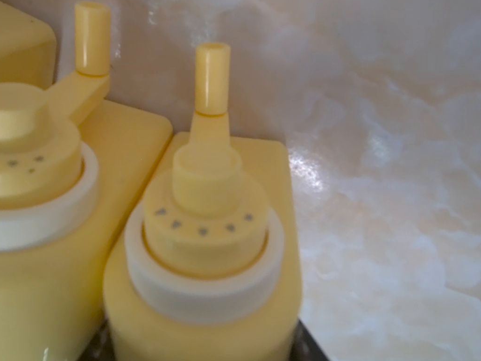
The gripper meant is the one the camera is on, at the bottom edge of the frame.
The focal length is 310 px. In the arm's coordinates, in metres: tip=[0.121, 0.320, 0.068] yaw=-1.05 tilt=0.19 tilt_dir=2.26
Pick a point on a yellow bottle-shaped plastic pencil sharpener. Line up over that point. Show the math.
Yellow bottle-shaped plastic pencil sharpener: at (35, 179)
Spot straight below the gripper: (228, 212)
Offset right in the image: about -0.034 m
Offset up in the image: about 0.056 m
Image right, in the arm's axes = (cos(yaw), sin(yaw)) = (cos(-1.05), sin(-1.05)) = (0.498, -0.867)
Image up, in the arm's axes = (-sin(yaw), cos(yaw)) = (0.867, 0.498)
Move = offset right * image right + offset up * image up = -0.034 * (0.498, -0.867) + 0.056 * (0.867, 0.498) = (0.032, 0.057) m
Target = tip + move = (0.121, 0.320) + (0.032, 0.057) = (0.153, 0.377) m
Distance to move = sqrt(0.032^2 + 0.057^2) = 0.065 m
Lined up before the move (within 0.02 m)? 0.065 >= 0.02, so no
